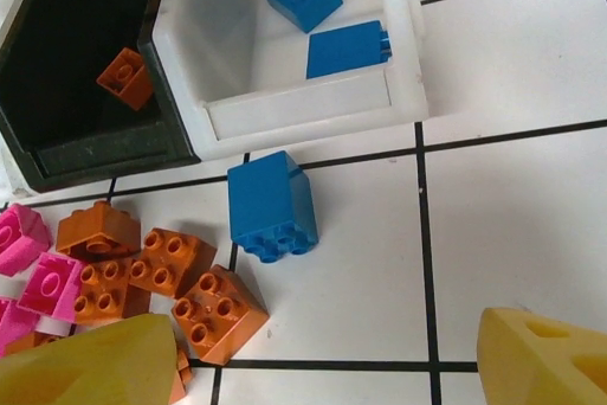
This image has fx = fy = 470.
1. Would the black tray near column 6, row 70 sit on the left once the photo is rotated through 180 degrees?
No.
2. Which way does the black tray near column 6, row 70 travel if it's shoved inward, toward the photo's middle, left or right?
Right.
